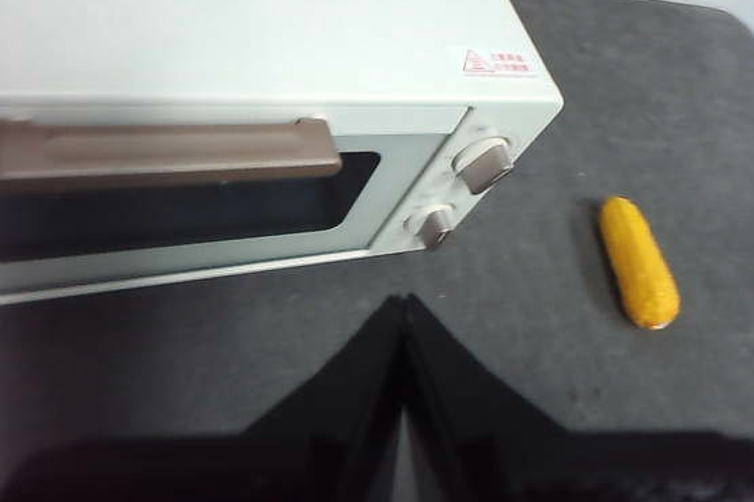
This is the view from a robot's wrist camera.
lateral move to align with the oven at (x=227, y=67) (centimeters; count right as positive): -8
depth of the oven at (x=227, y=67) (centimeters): 27
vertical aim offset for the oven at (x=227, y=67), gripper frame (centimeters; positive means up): +3
